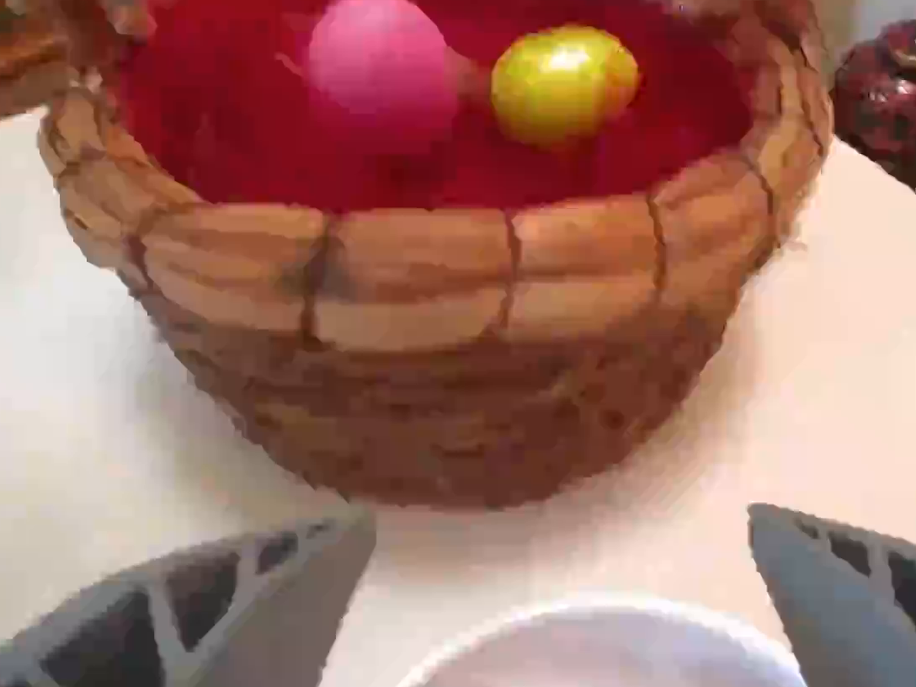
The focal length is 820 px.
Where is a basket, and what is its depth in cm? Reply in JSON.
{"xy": [417, 357], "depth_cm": 18.9}
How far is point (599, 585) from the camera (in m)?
0.258
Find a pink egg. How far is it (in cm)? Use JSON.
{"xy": [380, 67], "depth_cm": 20.9}
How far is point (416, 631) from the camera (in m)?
0.243
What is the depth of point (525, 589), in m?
0.255
